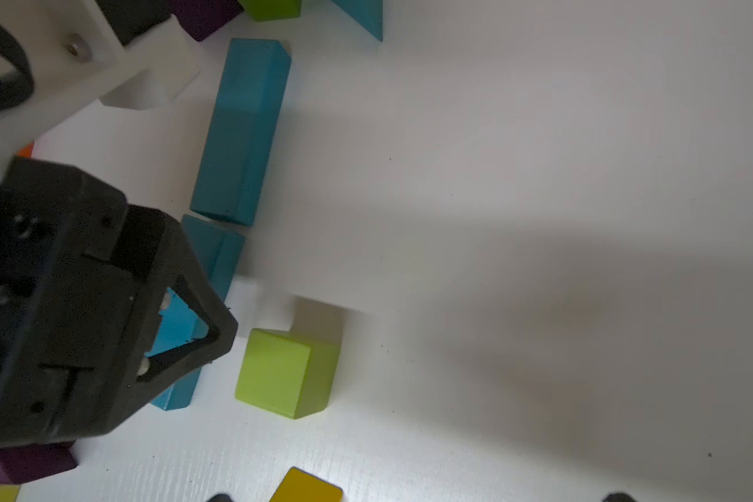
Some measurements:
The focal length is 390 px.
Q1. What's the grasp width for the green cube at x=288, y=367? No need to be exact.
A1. 0.04 metres

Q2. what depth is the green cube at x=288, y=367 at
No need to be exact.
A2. 0.16 metres

